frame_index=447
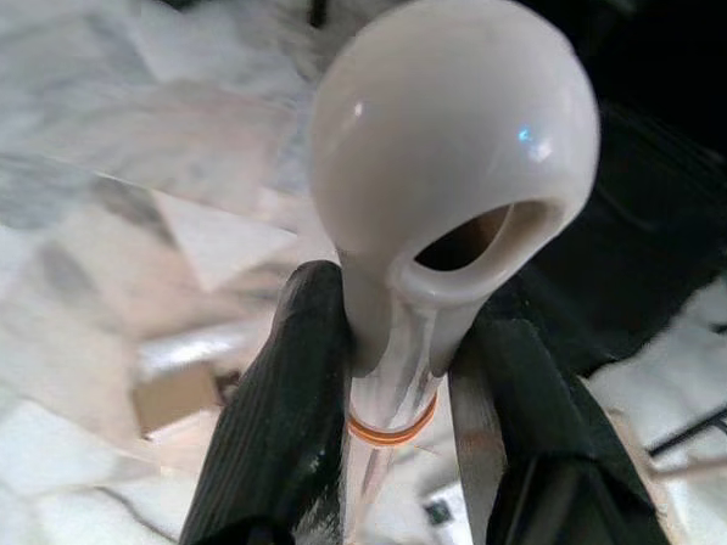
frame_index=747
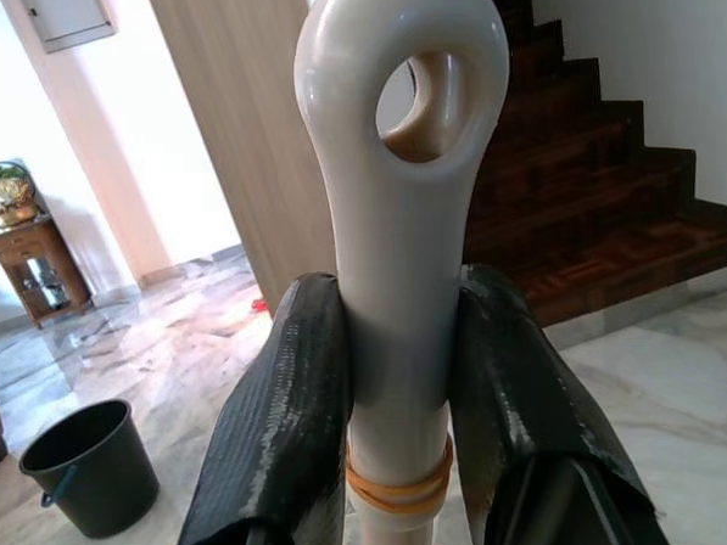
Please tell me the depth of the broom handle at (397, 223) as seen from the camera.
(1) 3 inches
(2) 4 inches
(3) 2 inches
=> (1) 3 inches
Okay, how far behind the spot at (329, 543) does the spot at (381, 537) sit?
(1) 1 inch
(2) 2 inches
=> (2) 2 inches
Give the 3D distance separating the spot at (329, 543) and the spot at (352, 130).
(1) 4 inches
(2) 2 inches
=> (2) 2 inches
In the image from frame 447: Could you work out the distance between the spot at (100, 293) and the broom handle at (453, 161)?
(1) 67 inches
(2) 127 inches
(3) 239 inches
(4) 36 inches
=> (4) 36 inches
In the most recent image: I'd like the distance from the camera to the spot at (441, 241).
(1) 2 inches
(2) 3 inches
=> (2) 3 inches
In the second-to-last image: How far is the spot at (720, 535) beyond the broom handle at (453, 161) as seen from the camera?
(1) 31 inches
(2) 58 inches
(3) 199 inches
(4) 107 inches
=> (1) 31 inches
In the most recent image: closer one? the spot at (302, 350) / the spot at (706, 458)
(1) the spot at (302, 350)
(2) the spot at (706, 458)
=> (1) the spot at (302, 350)
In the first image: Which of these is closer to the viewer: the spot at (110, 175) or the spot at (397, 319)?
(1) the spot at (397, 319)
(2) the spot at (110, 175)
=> (1) the spot at (397, 319)
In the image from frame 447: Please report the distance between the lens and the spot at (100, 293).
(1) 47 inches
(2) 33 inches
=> (2) 33 inches
